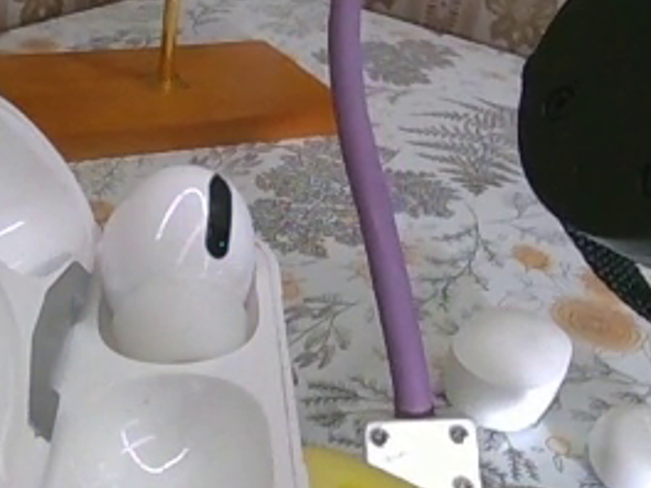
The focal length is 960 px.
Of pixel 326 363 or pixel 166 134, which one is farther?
pixel 166 134

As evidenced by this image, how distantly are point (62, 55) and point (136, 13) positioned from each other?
0.16m

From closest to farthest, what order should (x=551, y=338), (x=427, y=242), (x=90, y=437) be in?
(x=90, y=437), (x=551, y=338), (x=427, y=242)

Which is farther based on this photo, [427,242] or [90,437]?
[427,242]

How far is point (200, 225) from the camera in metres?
0.09

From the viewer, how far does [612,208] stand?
0.16m

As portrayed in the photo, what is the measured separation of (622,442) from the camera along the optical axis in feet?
1.22

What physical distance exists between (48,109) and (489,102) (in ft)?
1.06

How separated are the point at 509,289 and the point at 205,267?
0.41m

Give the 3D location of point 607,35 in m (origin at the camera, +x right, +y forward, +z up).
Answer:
(0.047, 0.169, 0.035)

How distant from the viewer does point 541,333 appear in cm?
40.7

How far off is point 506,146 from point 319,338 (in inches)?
10.51

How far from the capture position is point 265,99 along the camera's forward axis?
594 mm

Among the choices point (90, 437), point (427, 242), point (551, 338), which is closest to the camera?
point (90, 437)

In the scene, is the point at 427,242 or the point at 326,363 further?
the point at 427,242

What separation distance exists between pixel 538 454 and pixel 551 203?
0.774ft

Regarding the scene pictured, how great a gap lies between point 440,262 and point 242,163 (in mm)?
128

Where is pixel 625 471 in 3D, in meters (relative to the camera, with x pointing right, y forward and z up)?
(0.102, 0.366, -0.078)

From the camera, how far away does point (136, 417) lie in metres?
0.07

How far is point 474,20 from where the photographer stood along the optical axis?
874 mm

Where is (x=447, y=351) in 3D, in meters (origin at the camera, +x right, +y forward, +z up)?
(0.046, 0.396, -0.041)

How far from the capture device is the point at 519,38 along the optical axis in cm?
85.9

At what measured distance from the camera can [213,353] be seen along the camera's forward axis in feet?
0.27
